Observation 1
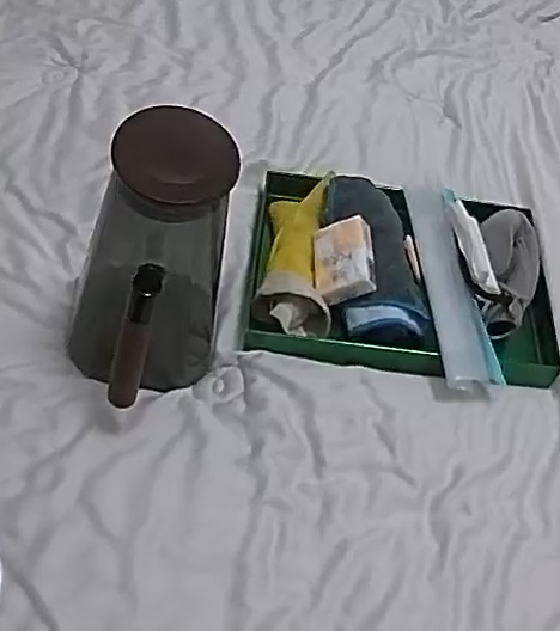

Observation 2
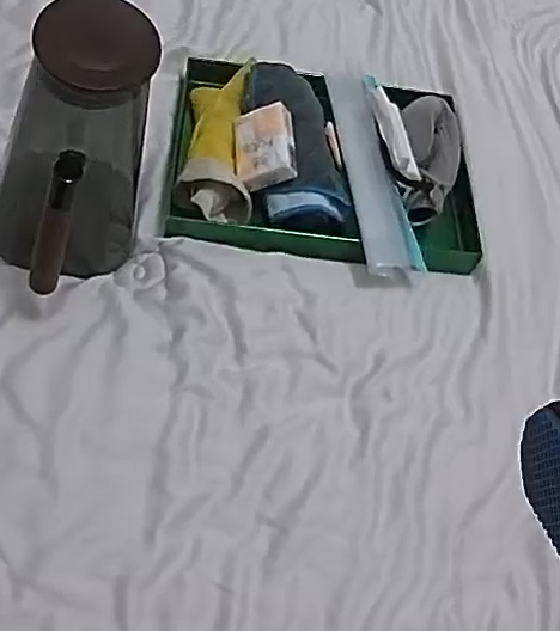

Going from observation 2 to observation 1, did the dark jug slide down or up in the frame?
down
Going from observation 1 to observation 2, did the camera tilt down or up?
down
